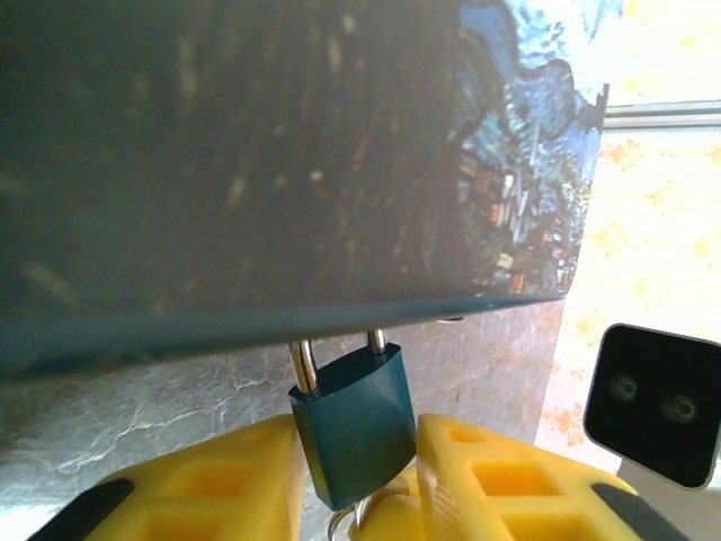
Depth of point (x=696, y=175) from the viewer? Roughly 25.3 in.
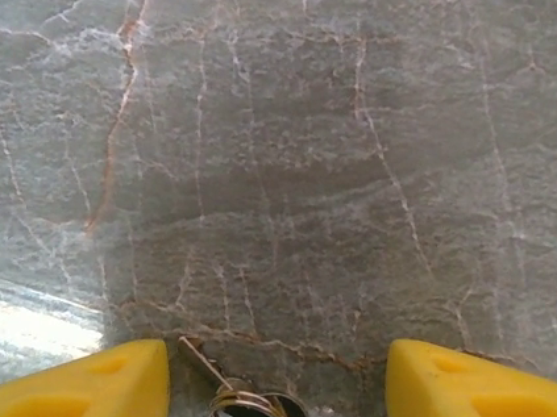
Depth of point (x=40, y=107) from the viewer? Roughly 3.4 in.
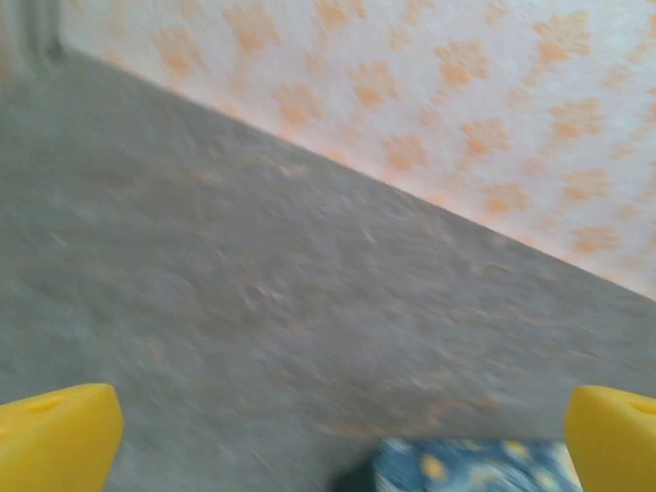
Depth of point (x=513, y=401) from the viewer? Roughly 16.4 in.
